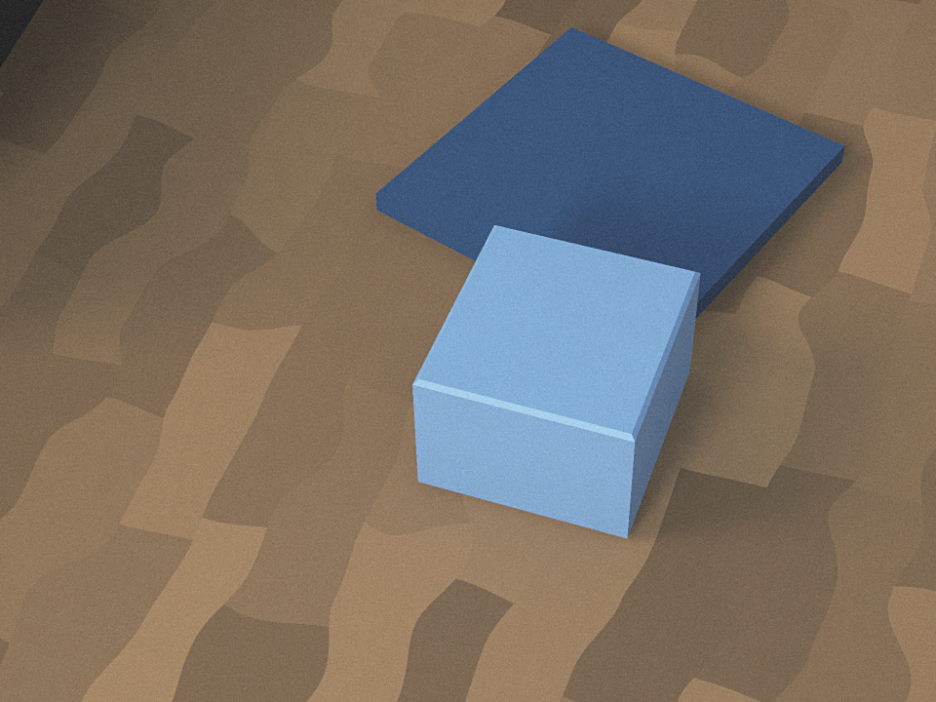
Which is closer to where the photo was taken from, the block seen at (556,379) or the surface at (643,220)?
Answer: The block seen at (556,379)
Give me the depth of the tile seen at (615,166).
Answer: About 0.48 meters
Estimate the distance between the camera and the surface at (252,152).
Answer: About 0.49 meters
